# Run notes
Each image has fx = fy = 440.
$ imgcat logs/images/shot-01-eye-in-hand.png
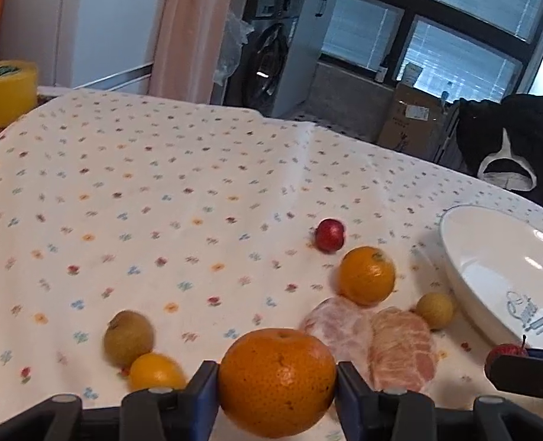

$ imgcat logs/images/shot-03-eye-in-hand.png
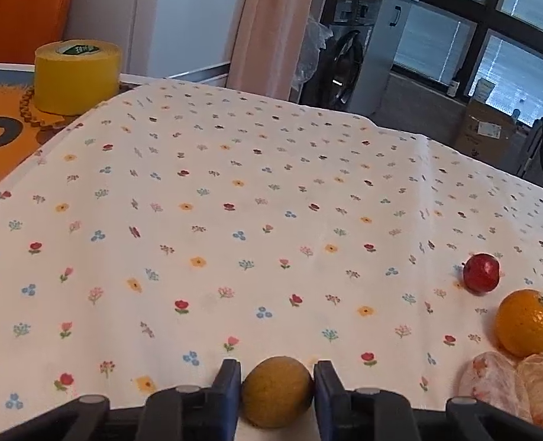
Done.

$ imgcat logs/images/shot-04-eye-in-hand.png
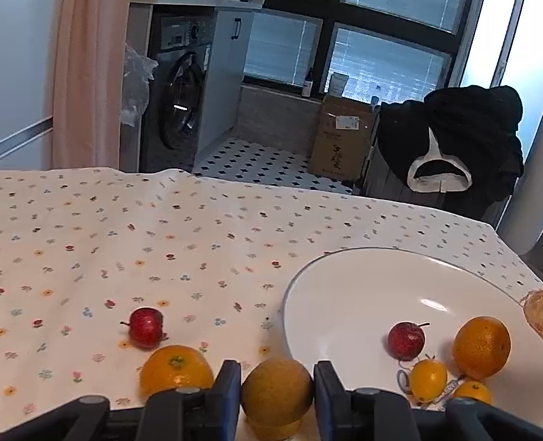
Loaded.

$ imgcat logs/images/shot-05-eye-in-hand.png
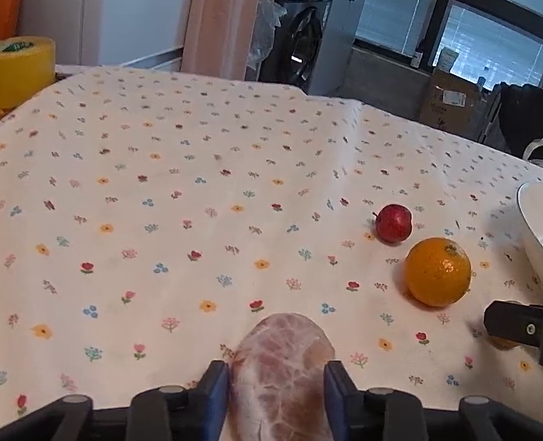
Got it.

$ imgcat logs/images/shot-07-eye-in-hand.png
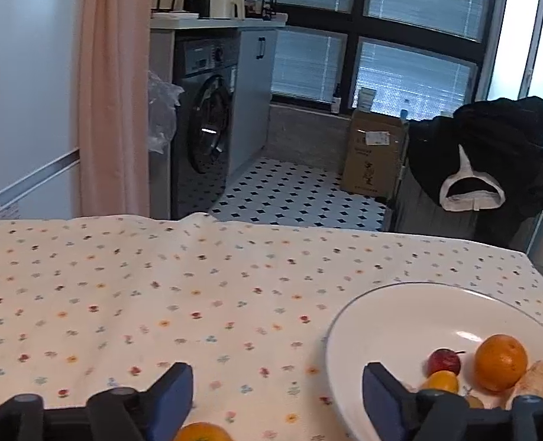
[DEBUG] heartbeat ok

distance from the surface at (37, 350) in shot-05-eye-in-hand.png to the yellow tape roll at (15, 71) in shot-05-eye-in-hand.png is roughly 29.5 centimetres
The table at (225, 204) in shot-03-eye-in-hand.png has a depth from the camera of 27.0 centimetres.
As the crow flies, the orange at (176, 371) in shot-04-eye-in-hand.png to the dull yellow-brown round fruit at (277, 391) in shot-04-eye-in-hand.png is 9.2 centimetres.
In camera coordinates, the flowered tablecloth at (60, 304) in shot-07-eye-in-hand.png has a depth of 32.2 centimetres.
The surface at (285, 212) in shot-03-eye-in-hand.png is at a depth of 27.5 centimetres.
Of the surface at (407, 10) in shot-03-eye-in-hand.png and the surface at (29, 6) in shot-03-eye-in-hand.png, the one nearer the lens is the surface at (29, 6) in shot-03-eye-in-hand.png.
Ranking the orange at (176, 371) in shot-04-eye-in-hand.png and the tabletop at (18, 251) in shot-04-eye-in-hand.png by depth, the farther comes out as the tabletop.
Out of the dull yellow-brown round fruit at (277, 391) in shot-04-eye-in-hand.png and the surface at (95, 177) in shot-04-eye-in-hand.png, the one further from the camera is the surface at (95, 177) in shot-04-eye-in-hand.png.
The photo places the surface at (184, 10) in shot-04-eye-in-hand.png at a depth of 159.6 centimetres.
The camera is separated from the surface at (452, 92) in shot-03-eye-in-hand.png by 252.0 centimetres.
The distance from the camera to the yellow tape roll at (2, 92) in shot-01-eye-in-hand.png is 36.2 centimetres.
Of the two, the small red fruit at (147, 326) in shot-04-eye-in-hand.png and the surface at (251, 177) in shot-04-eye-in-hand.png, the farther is the surface at (251, 177) in shot-04-eye-in-hand.png.
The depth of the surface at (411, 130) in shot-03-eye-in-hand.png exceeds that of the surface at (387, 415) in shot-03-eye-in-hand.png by 262.9 centimetres.
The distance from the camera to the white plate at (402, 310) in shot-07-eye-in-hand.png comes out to 31.3 centimetres.
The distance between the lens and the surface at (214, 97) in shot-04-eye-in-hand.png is 232.3 centimetres.
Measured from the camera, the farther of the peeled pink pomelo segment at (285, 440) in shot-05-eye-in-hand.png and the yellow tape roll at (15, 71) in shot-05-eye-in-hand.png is the yellow tape roll.
